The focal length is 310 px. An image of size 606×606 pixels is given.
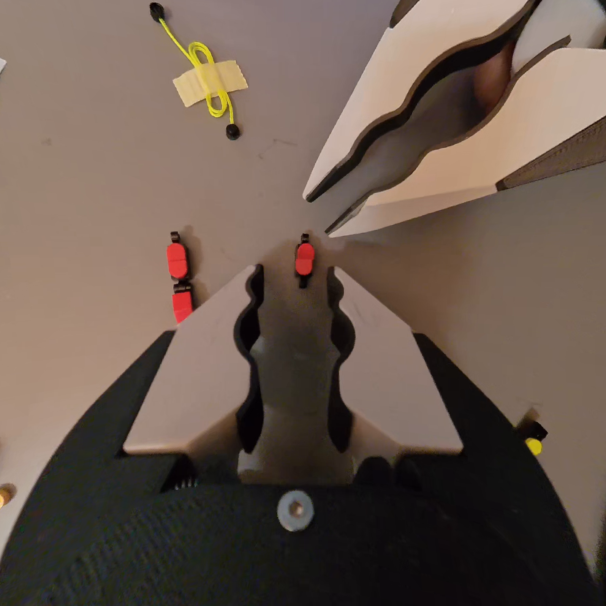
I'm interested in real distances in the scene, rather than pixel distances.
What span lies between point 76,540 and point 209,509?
0.87 inches

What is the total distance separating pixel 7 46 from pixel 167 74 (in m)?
0.071

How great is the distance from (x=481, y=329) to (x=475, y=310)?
1.1cm

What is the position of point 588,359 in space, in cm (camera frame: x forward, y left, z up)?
(18.3, -16.9, -3.4)

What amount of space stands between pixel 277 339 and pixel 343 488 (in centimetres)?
10.3

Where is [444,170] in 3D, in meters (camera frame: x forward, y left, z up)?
(0.108, -0.050, 0.047)

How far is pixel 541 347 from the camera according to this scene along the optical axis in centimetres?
17.9

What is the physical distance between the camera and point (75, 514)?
0.173 feet

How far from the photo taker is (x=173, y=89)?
15.3 cm

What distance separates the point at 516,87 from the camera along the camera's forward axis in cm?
9.6

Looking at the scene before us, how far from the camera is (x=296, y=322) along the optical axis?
0.156 meters

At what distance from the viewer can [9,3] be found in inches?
5.59

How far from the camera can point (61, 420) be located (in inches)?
5.30

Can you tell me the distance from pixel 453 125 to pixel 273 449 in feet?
0.671

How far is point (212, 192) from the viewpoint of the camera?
0.153 m

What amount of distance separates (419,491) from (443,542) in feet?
0.039

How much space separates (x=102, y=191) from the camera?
0.144 m

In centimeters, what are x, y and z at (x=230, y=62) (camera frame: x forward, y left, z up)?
(15.8, 3.8, 12.4)
